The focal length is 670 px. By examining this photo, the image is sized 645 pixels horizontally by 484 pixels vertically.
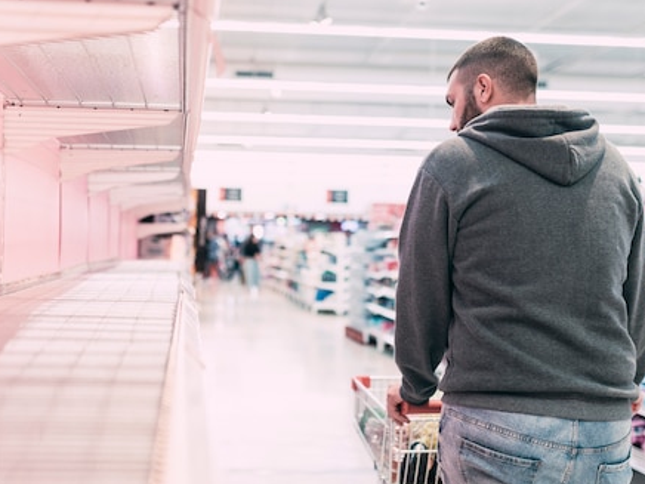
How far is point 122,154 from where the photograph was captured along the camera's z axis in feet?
9.48

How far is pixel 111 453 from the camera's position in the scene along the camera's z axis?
840 millimetres

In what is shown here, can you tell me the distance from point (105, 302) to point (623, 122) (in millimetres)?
16793

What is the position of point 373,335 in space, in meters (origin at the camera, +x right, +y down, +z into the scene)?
(0.79, 1.47, 10.68)

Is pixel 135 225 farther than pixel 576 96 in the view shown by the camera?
No

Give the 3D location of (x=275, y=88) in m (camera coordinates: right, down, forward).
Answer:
(-0.65, -2.14, 9.29)

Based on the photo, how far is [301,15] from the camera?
11120 mm

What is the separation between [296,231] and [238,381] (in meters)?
18.0

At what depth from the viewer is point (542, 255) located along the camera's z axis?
145 centimetres

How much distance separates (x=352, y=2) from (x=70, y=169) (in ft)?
27.8

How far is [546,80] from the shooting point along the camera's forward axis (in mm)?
13729

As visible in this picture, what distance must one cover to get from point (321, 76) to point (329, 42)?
1136 millimetres

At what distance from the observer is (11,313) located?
1.26 meters

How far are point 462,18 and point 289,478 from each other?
903cm

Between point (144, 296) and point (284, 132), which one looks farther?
point (284, 132)

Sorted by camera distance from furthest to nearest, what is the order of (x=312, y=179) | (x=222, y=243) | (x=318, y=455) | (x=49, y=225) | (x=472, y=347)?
(x=222, y=243) > (x=312, y=179) > (x=318, y=455) > (x=49, y=225) > (x=472, y=347)

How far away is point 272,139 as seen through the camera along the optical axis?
1550 cm

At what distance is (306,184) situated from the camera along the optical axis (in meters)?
19.6

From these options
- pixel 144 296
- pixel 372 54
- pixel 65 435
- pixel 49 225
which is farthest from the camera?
pixel 372 54

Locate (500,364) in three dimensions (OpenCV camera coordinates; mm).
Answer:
(373, 258, 1451)

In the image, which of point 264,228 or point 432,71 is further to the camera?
point 264,228

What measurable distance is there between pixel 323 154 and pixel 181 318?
1546cm

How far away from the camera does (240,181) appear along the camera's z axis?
62.0 ft
